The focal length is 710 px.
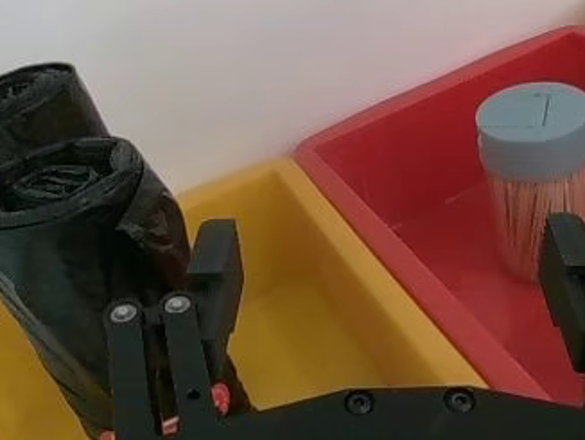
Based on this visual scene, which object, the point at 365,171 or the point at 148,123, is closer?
the point at 148,123

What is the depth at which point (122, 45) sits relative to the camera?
11.95 inches

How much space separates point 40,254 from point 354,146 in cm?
21.7

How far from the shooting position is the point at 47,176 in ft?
0.60

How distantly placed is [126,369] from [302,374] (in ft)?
0.63

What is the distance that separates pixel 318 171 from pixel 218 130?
5.1cm

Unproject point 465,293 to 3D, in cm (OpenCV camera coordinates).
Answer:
(8.4, 3.6, 33.8)

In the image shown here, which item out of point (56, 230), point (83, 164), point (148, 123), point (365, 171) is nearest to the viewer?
point (56, 230)

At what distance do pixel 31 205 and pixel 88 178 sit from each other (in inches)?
0.56

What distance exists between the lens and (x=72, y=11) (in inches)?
11.43

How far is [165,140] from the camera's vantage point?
0.33 m

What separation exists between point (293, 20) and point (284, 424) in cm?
25.3

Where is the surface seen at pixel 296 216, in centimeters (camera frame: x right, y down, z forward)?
(0.3, -0.2, 33.8)

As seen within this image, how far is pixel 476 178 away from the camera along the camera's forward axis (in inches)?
15.57

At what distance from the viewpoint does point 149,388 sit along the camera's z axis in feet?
0.47

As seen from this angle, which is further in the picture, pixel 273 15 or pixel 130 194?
pixel 273 15

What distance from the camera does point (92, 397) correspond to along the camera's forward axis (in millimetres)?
190

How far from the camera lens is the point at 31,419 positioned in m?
0.36

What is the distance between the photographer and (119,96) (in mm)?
312

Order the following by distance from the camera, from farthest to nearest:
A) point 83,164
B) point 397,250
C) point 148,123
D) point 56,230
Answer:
point 148,123 → point 397,250 → point 83,164 → point 56,230

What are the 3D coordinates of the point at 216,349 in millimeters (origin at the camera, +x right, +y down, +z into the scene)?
(-16, 27, 152)

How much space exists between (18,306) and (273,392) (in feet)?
0.56

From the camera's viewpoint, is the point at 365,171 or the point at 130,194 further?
the point at 365,171
